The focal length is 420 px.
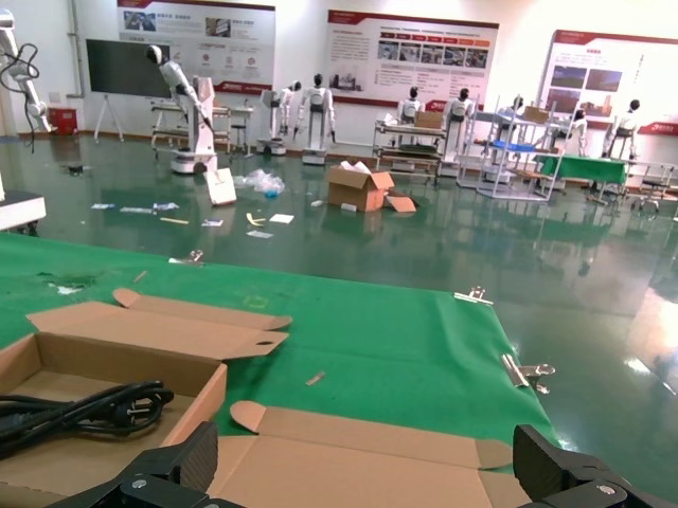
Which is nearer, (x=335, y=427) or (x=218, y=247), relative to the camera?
(x=335, y=427)

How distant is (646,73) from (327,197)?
5.17 metres

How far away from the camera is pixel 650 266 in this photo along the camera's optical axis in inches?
144.59

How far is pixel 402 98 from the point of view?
6700mm

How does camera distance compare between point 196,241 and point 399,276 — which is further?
point 196,241

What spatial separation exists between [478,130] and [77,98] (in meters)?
6.53

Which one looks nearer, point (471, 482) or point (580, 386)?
point (471, 482)

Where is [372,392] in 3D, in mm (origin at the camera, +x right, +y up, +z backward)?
(40, -173, -529)

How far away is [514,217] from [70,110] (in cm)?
704.4

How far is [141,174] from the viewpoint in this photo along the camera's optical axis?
5275 mm

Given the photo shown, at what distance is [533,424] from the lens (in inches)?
19.53

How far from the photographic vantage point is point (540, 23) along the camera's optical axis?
607.2cm

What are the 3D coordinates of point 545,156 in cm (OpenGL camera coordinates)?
(295.3, 146.3, -597.8)

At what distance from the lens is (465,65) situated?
6.43 metres

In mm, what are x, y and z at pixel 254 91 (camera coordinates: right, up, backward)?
(-1432, 2741, -6849)

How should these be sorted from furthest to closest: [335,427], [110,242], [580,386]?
[110,242] > [580,386] > [335,427]

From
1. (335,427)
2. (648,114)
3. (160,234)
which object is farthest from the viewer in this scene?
(648,114)

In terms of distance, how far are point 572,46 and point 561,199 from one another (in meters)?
2.23

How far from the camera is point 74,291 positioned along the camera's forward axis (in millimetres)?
713

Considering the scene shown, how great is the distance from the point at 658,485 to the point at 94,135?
28.355ft

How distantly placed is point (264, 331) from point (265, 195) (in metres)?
4.42

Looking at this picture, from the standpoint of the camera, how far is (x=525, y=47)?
20.304 ft

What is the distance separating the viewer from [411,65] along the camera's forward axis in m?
6.53
